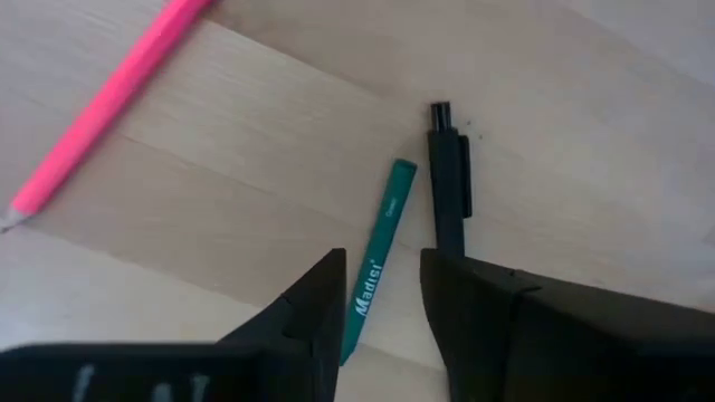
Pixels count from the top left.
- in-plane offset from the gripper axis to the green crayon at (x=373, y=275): 0.3 cm to the left, then 2.1 cm down
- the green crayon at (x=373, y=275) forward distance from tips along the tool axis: 2.7 cm
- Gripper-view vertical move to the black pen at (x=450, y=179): up
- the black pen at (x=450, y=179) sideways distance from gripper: 2.4 cm to the right
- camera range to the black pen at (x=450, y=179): 13.1 cm
